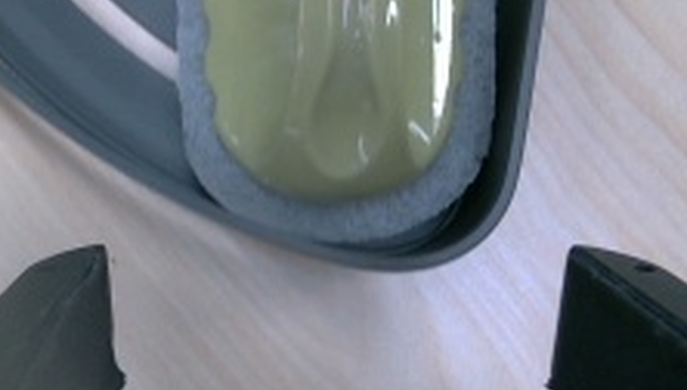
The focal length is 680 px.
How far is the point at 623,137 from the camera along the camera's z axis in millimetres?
207

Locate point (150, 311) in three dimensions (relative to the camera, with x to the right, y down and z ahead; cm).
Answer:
(-5.6, 3.4, 18.9)

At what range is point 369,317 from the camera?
0.643ft

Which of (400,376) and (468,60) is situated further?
(400,376)

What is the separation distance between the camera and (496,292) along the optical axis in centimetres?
20.1

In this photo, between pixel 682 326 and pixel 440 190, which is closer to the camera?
pixel 682 326

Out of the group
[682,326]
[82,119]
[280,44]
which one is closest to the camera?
[682,326]

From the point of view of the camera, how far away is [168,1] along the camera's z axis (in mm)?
192

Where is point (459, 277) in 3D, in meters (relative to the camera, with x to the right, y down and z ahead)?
(0.033, 0.024, 0.200)

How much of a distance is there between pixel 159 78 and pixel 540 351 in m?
0.14

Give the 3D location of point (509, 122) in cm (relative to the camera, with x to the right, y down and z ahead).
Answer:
(3.8, -1.7, 16.5)

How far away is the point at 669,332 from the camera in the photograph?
0.263 ft

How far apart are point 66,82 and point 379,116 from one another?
0.305 ft

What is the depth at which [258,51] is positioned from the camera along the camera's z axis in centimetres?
15.8

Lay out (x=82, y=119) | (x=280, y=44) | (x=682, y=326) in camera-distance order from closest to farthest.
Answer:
1. (x=682, y=326)
2. (x=280, y=44)
3. (x=82, y=119)

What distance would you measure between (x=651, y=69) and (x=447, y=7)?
0.08m

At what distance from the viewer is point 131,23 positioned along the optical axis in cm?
19.1

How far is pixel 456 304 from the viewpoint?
0.653ft

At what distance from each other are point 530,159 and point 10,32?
0.15m

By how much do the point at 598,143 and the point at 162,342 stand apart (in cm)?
14.0

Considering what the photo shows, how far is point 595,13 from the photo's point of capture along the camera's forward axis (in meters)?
0.21

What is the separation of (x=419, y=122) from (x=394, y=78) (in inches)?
0.45

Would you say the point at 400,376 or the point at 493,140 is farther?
the point at 400,376
